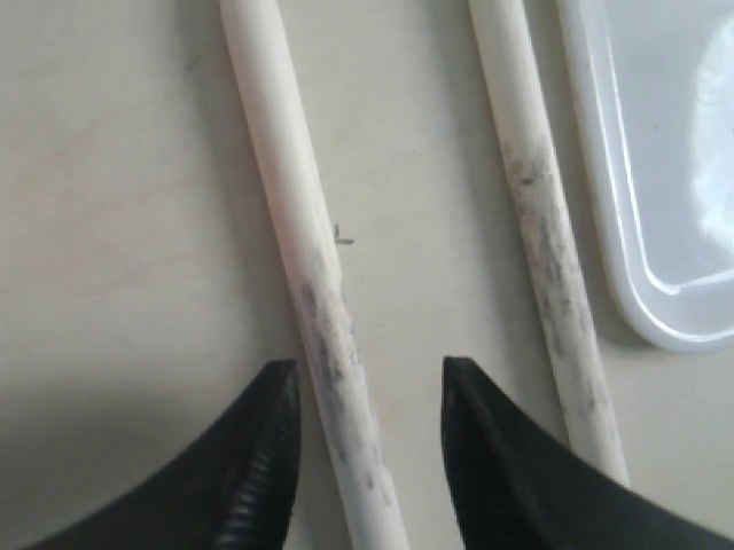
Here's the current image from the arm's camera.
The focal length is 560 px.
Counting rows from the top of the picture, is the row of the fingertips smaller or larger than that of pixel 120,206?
larger
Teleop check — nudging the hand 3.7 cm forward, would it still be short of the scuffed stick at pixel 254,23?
yep
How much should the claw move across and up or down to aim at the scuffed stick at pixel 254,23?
2.9 cm to the left, then 7.5 cm up
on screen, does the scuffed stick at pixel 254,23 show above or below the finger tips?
above
